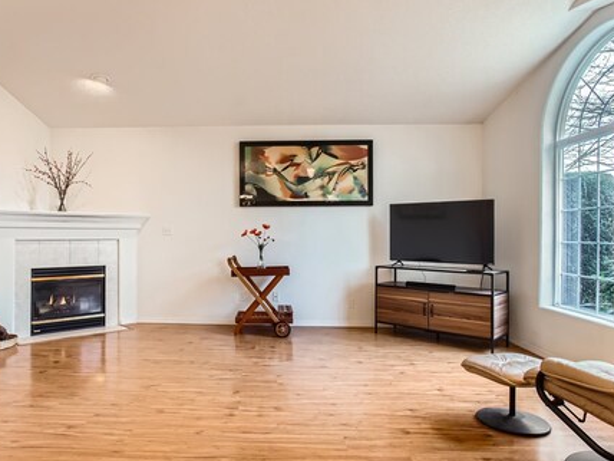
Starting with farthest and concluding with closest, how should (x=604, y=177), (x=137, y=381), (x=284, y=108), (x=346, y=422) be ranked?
(x=284, y=108) → (x=604, y=177) → (x=137, y=381) → (x=346, y=422)

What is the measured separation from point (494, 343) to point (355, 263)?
160 centimetres

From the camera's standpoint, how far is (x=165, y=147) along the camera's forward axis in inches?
185

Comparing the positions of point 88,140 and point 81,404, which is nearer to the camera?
point 81,404

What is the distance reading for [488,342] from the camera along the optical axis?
4166mm

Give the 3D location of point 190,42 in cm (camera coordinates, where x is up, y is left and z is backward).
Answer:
(166, 105, -332)

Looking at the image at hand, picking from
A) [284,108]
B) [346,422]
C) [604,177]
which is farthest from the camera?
[284,108]

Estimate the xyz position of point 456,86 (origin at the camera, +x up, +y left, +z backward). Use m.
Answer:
(1.45, -1.47, -4.17)

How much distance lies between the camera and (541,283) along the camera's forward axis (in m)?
3.91

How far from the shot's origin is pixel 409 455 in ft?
6.72

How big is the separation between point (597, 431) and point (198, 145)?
4.33 metres

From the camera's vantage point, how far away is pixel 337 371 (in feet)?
10.6

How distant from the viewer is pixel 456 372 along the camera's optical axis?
11.0 feet

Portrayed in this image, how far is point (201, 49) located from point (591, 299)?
12.9 feet

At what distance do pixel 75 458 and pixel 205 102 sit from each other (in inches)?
139

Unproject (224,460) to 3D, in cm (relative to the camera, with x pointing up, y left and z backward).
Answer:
(-112, 41, -188)

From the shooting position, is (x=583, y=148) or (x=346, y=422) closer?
(x=346, y=422)

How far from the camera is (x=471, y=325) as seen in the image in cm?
401

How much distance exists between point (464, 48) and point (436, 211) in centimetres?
157

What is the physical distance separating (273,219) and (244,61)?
1.87 meters

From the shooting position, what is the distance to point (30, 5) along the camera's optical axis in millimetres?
2709

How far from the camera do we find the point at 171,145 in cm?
469

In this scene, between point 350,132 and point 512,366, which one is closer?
point 512,366
